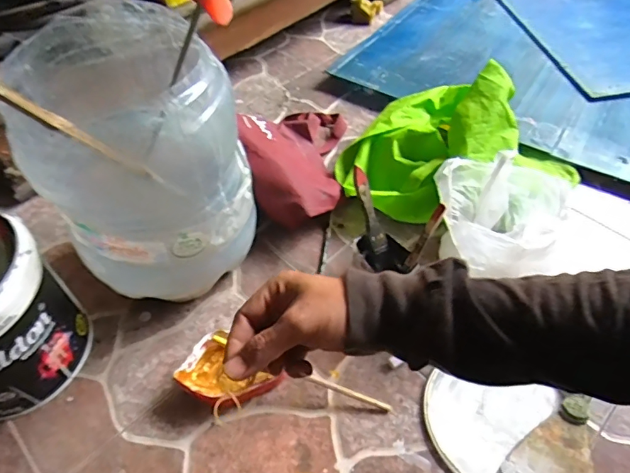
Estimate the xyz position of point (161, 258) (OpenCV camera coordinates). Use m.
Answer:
(-0.184, 0.026, 0.562)

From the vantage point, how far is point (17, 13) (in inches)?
27.73

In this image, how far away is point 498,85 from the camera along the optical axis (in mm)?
737

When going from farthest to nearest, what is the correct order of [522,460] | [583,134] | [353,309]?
1. [583,134]
2. [522,460]
3. [353,309]

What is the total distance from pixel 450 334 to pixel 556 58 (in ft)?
3.448

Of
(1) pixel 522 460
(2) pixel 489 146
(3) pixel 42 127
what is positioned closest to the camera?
(3) pixel 42 127

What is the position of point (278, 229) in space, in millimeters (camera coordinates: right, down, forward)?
(-58, -11, 749)

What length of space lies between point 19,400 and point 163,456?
18.8cm

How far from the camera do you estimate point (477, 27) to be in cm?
117.2

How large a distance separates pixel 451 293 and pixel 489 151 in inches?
17.56

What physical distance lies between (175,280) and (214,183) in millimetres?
144

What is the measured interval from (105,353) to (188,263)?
0.185 m

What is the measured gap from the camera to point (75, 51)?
0.574 metres

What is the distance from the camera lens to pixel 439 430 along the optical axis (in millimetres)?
546

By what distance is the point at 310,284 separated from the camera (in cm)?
33.8

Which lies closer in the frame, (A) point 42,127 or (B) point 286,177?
(A) point 42,127

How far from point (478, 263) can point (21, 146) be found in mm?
520

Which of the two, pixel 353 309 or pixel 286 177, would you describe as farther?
pixel 286 177

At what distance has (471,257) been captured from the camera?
589 millimetres

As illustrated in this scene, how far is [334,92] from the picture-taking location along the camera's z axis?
104.3 cm

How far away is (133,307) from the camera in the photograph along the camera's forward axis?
688mm

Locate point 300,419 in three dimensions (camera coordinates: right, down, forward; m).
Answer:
(-0.017, 0.221, 0.569)

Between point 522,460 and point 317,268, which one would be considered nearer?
point 522,460
